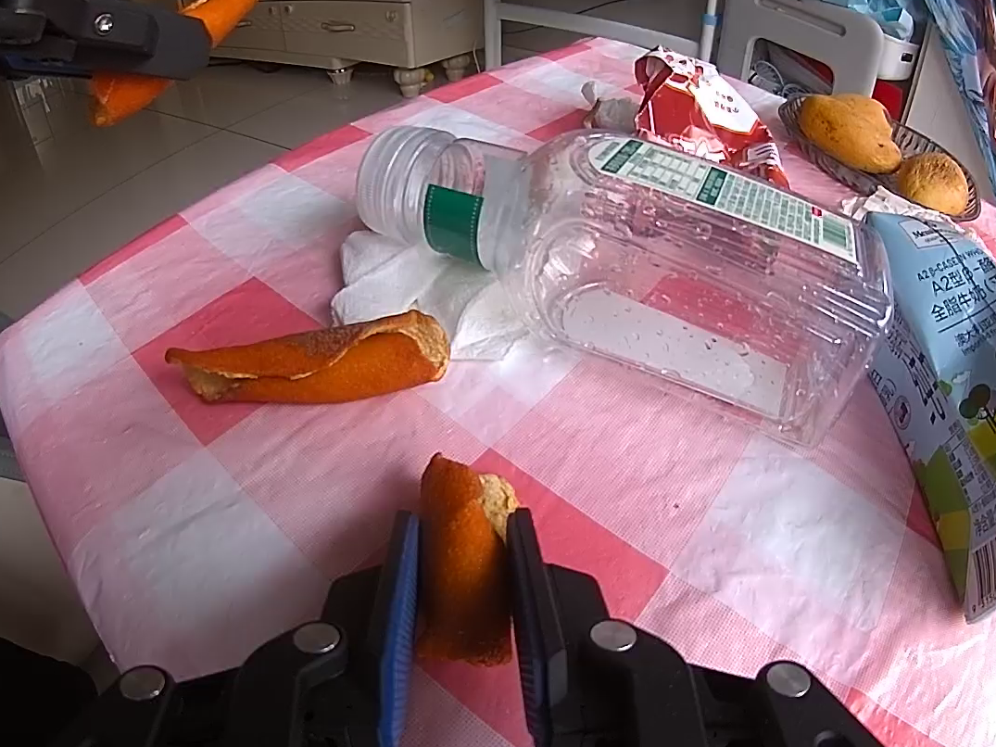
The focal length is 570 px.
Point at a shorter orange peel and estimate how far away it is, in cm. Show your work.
Pixel: (397, 352)
Edges: (304, 332), (315, 403)
Apparent size = √((315 − 304)² + (403 − 332)²) = 72 px
Actual size ≈ 1.9 cm
Distance from the camera = focal length × actual size / apparent size = 570 × 1.9 / 72 = 15.0 cm
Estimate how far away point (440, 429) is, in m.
0.151
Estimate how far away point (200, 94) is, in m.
1.649
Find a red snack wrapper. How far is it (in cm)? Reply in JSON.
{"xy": [690, 109], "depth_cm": 22.9}
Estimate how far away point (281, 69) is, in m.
1.730
